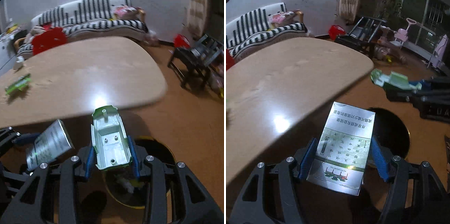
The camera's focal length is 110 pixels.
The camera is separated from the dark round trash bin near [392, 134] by 0.438 m.
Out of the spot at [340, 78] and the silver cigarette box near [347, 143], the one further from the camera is the spot at [340, 78].
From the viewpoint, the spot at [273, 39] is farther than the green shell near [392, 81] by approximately 0.565 m.
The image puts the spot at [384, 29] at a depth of 0.954 m.
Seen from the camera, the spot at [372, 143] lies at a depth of 0.106 m.
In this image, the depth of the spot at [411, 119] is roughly 0.713 m.
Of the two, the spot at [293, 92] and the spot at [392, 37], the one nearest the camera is the spot at [293, 92].
